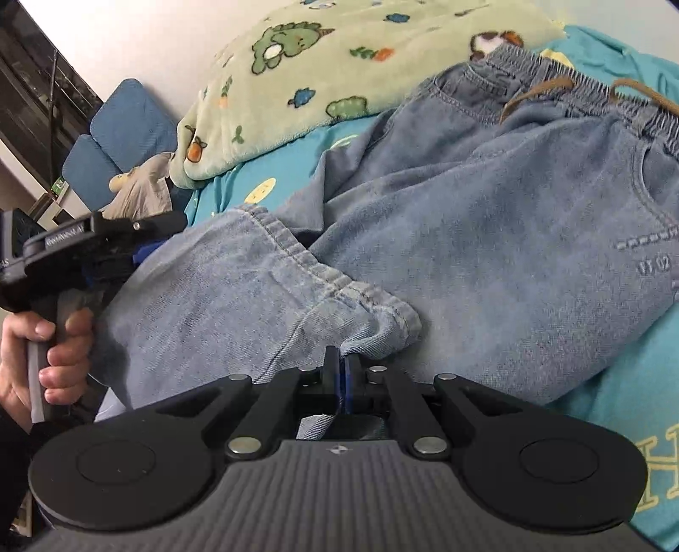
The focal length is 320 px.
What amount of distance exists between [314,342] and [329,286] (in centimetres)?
3.1

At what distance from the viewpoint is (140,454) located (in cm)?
4.6

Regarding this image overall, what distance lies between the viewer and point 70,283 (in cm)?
18.7

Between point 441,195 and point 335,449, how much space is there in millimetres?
186

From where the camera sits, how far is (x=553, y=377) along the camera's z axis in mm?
104

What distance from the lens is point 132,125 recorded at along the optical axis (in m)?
0.955

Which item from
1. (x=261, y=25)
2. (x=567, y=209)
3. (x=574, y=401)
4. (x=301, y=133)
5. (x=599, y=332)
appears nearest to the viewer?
(x=599, y=332)

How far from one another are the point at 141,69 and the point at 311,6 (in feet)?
2.596

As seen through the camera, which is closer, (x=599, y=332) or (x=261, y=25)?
(x=599, y=332)

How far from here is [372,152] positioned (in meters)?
0.325

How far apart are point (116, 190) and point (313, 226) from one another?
1.226 metres

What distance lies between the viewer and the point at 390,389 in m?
0.084

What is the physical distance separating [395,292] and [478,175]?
0.098 meters

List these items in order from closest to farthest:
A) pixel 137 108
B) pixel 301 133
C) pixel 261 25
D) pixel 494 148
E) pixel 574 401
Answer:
pixel 574 401 → pixel 494 148 → pixel 301 133 → pixel 261 25 → pixel 137 108

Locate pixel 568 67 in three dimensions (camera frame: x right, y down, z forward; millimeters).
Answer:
(218, -201, 194)

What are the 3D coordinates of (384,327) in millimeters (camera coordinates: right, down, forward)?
(20, 23, 143)

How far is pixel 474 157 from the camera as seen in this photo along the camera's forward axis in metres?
0.225

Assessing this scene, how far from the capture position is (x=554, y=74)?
0.209m

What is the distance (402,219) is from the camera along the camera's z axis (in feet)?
0.697

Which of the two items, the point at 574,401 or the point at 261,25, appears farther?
the point at 261,25

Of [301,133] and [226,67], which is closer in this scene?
[301,133]

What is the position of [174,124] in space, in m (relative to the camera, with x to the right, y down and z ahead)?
(-0.662, -0.605, 1.024)

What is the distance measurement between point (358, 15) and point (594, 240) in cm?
65.1
